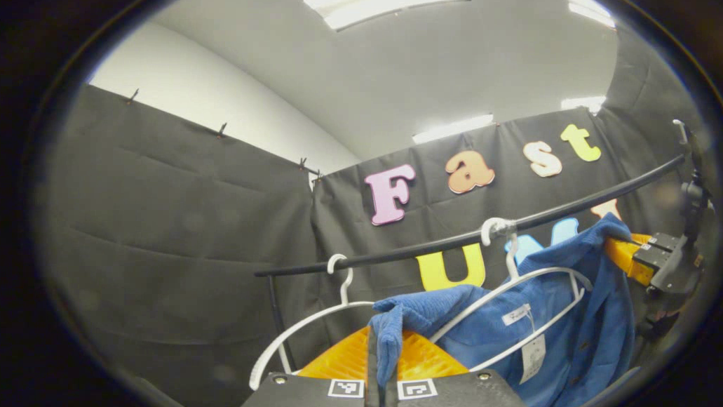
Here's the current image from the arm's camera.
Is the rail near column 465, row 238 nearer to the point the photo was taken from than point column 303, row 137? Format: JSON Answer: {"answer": true}
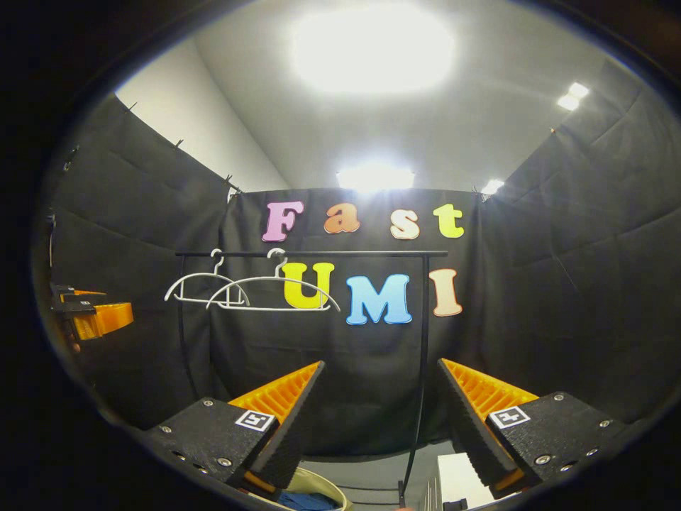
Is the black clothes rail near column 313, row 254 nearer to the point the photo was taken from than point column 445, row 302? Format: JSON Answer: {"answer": true}
